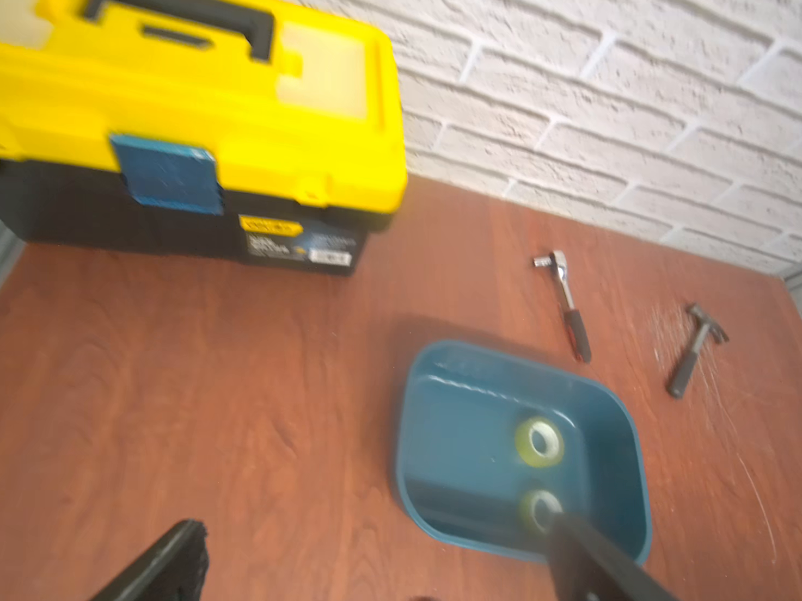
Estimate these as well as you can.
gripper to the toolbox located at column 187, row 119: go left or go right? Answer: left
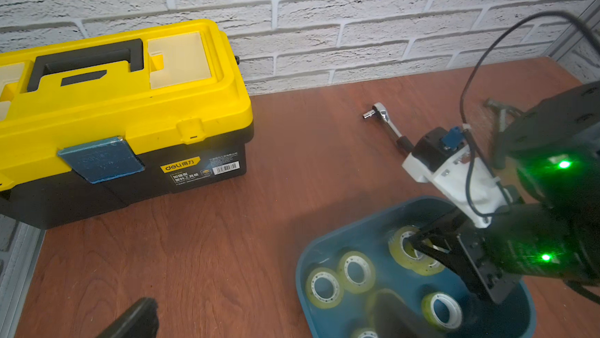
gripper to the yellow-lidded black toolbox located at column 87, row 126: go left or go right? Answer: left
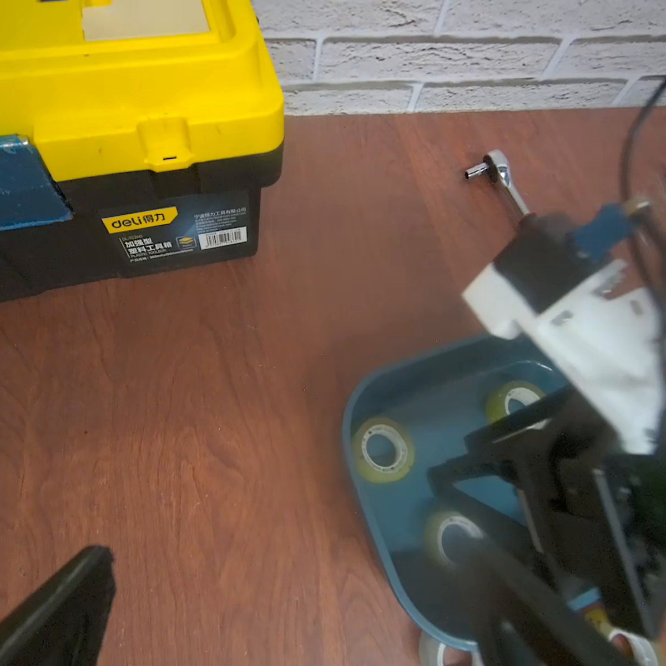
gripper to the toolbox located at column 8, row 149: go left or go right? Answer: left
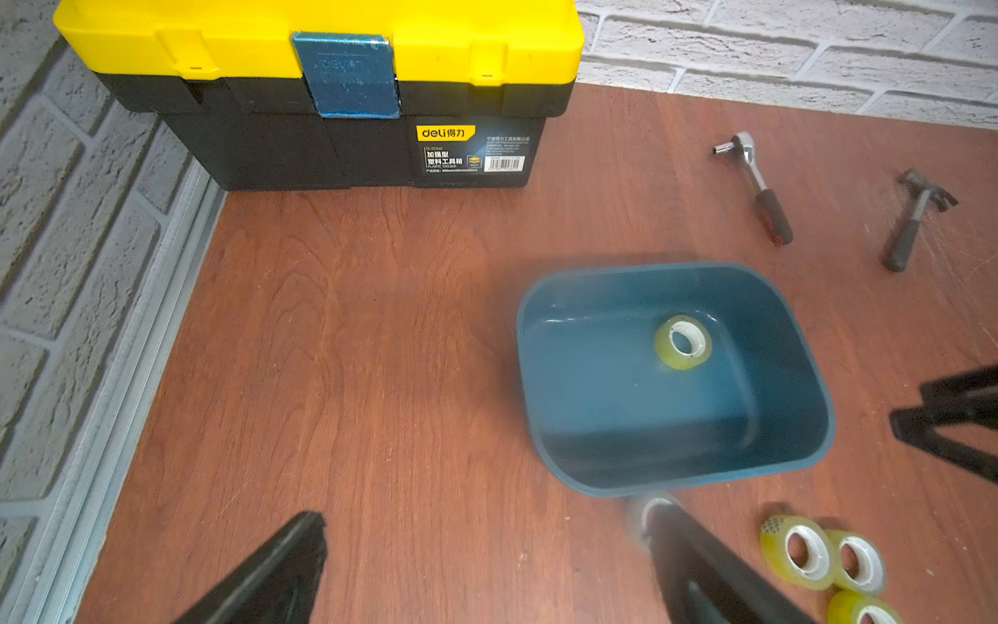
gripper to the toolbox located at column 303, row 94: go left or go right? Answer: left
